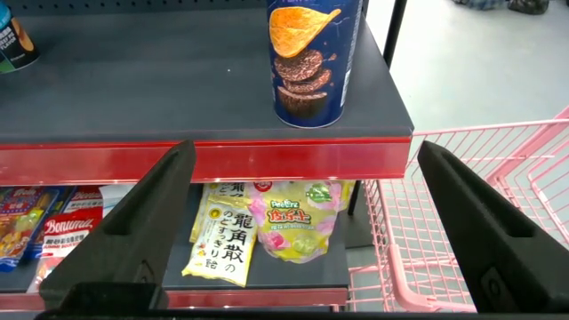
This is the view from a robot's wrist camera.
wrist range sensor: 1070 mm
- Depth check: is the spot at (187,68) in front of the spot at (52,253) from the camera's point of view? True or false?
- True.
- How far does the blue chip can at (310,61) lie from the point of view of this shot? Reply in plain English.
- Looks like 0.218 meters.
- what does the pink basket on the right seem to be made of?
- coated metal wire
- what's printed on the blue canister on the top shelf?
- it has a picture of a curved orange chip above some dark round slices.
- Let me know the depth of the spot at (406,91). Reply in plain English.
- I'd say 1.905 meters.
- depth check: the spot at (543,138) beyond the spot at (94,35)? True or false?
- True.
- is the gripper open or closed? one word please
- open
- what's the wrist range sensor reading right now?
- 1070 mm
